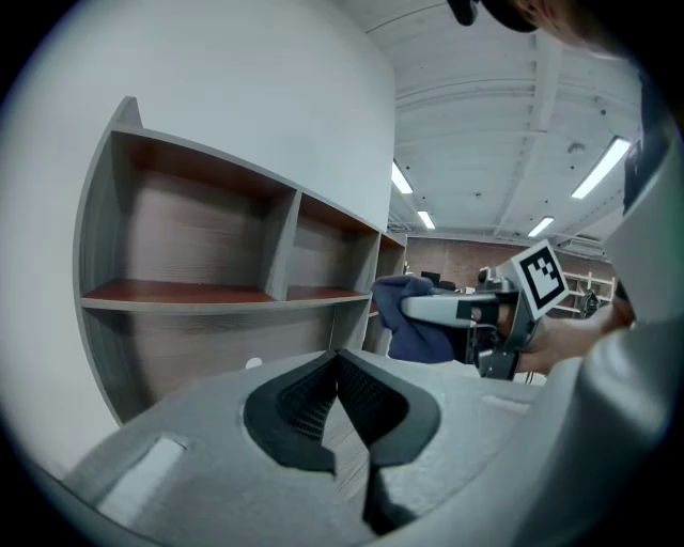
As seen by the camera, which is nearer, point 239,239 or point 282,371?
point 282,371

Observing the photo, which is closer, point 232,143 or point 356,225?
point 232,143

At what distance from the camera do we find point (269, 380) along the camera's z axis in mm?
67

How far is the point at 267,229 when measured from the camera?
12.99 inches

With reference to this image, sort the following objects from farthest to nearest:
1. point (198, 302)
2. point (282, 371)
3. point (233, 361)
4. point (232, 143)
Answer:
point (233, 361) → point (232, 143) → point (198, 302) → point (282, 371)

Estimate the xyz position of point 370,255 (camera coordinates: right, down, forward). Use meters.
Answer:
(0.096, -0.050, 0.519)

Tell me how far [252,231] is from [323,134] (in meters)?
0.405

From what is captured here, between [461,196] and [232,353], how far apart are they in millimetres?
4118

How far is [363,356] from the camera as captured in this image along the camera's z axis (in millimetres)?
97

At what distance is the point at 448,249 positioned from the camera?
475.2cm

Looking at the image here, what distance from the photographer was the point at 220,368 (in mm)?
309

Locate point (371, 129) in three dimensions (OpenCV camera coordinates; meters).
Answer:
(0.151, -0.701, 0.640)

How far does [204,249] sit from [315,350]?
481 millimetres

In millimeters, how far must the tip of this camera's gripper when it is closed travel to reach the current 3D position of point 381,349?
730

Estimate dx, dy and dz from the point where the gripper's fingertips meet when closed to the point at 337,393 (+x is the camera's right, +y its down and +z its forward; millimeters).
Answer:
(-11, 33, -12)

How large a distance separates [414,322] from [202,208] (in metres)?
0.411

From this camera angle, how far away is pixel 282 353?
44.9 cm

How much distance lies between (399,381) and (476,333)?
14.3cm

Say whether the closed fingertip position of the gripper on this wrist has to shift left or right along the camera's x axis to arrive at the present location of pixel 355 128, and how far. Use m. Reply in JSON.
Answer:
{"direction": "right", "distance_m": 0.054}

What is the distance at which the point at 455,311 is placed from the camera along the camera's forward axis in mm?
141

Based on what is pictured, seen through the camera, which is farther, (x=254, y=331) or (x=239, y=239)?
(x=254, y=331)

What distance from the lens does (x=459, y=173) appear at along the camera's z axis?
213.3 cm

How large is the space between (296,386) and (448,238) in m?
5.908

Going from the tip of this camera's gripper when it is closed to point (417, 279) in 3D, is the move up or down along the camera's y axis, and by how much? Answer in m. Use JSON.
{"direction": "up", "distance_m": 0.044}

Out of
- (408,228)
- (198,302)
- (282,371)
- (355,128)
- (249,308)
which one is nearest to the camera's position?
(282,371)

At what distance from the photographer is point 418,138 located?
5.560 ft

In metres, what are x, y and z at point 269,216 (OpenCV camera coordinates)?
(-0.157, -0.121, 0.330)
